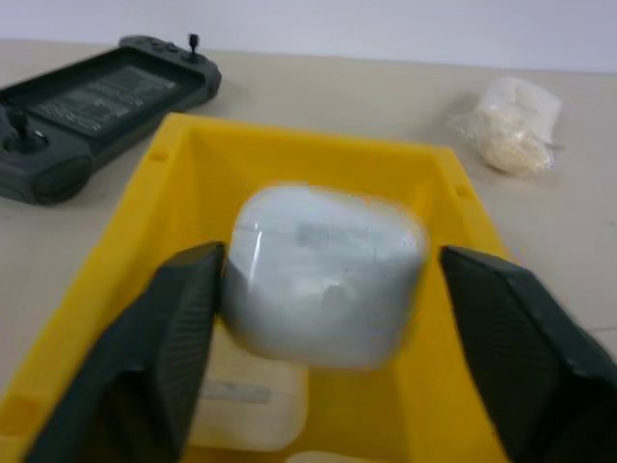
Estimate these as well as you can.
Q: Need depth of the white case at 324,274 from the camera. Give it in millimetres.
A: 88mm.
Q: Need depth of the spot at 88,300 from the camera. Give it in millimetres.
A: 94mm.
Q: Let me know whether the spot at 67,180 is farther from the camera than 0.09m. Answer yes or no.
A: Yes.
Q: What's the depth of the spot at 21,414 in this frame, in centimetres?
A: 7.4cm.
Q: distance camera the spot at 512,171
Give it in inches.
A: 11.9in.
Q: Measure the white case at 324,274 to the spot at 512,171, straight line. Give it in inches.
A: 10.9in.
